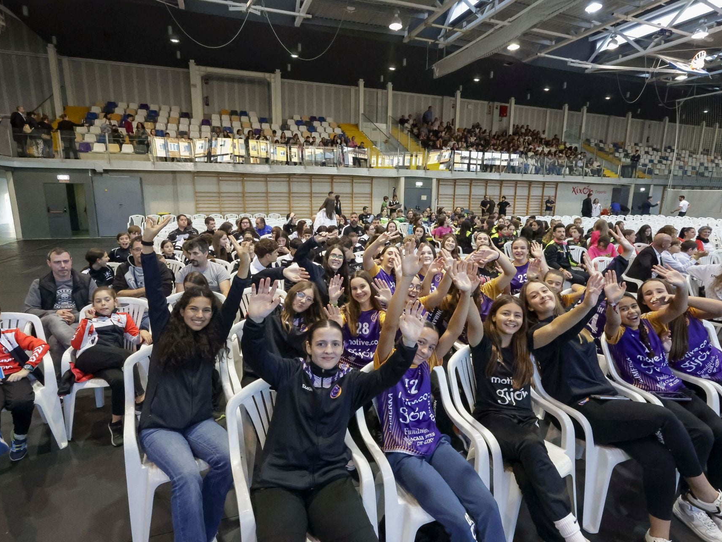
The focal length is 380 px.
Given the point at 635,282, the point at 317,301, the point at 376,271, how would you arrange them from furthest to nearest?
the point at 635,282
the point at 376,271
the point at 317,301

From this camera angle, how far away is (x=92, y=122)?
13787 millimetres

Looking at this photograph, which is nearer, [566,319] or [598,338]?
[566,319]

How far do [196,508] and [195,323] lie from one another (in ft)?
2.96

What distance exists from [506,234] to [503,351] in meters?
5.61

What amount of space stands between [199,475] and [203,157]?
13256mm

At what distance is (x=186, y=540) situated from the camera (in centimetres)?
166

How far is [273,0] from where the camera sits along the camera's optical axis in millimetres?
10553

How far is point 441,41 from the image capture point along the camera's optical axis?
42.5ft

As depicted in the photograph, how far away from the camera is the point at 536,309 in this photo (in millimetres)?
2416

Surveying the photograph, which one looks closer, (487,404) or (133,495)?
(133,495)

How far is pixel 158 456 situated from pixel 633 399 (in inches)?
104

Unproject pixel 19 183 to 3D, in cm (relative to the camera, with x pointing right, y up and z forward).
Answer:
(-1114, 285, 1214)

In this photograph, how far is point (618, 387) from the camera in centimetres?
236

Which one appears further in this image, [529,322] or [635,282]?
[635,282]

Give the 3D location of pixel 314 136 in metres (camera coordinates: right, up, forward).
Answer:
(-2.12, 6.08, 17.12)

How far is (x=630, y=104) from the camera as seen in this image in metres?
21.0

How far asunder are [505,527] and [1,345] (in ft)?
10.7

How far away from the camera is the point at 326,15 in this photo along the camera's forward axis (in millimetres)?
11085

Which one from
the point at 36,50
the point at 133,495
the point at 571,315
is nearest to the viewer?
the point at 133,495

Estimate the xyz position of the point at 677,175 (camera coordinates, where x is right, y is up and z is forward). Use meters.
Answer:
(16.12, 4.86, 19.53)

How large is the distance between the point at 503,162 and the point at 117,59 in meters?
16.7

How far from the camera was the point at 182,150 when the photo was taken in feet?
42.4
